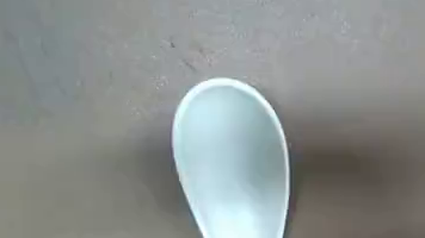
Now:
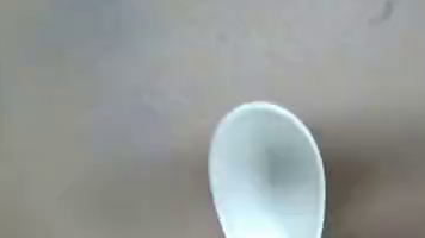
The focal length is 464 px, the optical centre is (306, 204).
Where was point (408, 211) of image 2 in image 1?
[411, 174]
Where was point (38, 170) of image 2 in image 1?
out of view
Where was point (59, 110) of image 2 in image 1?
out of view
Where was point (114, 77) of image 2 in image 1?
out of view
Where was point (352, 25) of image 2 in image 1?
out of view
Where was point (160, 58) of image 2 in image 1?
out of view
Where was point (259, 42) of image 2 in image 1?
out of view
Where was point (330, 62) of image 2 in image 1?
out of view
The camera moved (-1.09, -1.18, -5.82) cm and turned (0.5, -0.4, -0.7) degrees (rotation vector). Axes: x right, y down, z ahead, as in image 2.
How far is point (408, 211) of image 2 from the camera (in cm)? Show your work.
Match in image 1: (411, 174)
Lens distortion: small
With the camera's turn undone = (411, 174) rotated by (-0.5, 0.4, 0.7) degrees = (415, 179)
Parallax in y = 179 - 211 = -32 px
Pixels from centre = 179 - 204 = -25 px
Depth = (focal length * move down - pixels from centre * move ahead) / parallax = (464 * (-1.18) - (-25) * (-5.82)) / (-32) = (-547.52 - 145.5) / (-32) = -693.02 / (-32) = 21.7 cm
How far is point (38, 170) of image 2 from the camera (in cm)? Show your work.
Match in image 1: out of view, so can't triangulate
Estimated depth ~ 21.3 cm
